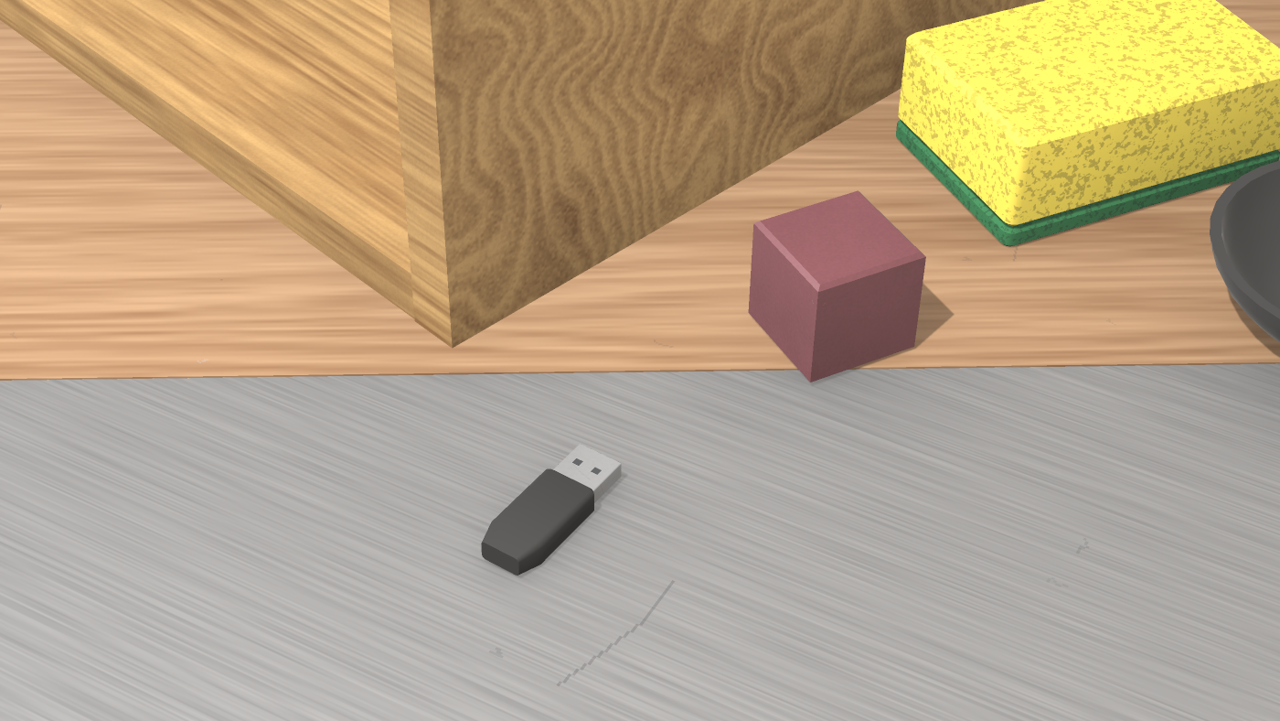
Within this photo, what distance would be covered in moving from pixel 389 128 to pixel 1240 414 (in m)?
0.239

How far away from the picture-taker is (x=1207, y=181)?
555 mm

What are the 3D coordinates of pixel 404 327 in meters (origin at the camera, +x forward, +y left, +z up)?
(0.509, 0.060, 0.009)

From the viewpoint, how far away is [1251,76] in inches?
21.22

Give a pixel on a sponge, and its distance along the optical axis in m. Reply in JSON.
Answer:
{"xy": [1088, 109], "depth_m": 0.526}

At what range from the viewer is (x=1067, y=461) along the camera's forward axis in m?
0.474

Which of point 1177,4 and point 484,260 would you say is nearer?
point 484,260

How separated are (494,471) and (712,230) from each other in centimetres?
11.0

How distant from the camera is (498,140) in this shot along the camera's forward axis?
477mm

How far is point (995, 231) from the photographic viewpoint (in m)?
0.538

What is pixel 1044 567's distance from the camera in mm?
447

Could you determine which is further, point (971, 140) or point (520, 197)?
point (971, 140)

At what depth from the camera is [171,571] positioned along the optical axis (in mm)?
444

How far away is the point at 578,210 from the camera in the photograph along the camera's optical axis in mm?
512

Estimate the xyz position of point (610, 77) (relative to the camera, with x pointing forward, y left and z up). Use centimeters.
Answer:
(49.6, 0.7, 7.1)

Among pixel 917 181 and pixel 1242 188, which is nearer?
pixel 1242 188

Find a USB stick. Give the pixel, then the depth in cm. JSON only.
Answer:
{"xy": [549, 511], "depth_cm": 44.9}

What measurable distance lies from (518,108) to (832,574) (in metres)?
0.134

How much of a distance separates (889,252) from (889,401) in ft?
0.121
